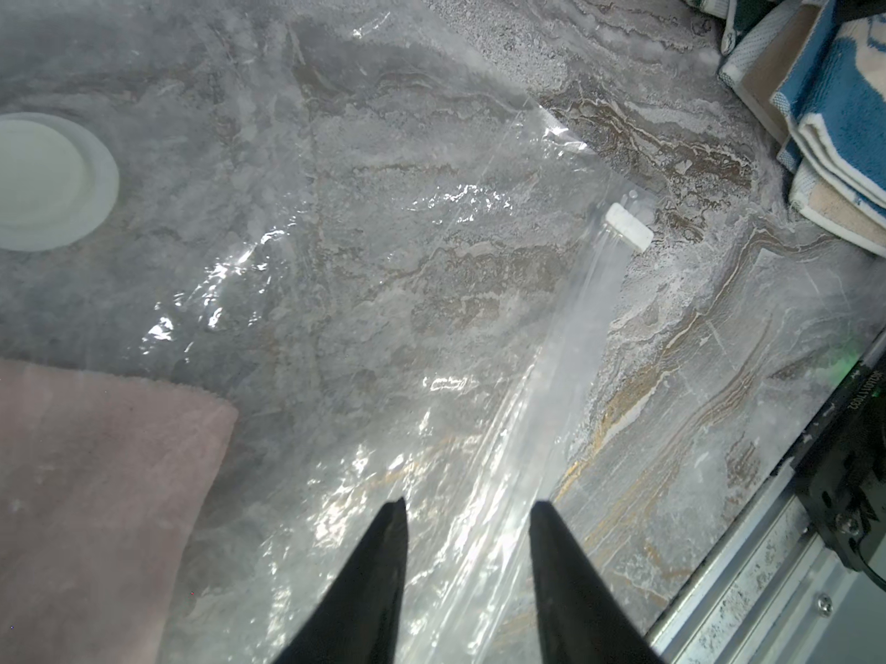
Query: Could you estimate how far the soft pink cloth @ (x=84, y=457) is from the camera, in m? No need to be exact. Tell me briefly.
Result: 0.15 metres or so.
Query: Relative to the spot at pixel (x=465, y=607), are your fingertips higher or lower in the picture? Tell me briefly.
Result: The fingertips are higher in the picture.
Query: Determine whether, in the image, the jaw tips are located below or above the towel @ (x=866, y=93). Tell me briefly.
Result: In the image, the jaw tips are below the towel @ (x=866, y=93).
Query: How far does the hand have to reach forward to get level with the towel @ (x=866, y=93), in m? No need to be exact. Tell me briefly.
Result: Approx. 0.22 metres.
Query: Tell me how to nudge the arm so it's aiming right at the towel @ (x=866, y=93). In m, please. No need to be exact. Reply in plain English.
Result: 0.26 metres to the right and 0.10 metres up in the end effector's frame.
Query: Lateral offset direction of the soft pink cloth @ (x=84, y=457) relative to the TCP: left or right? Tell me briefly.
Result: Easy: left.
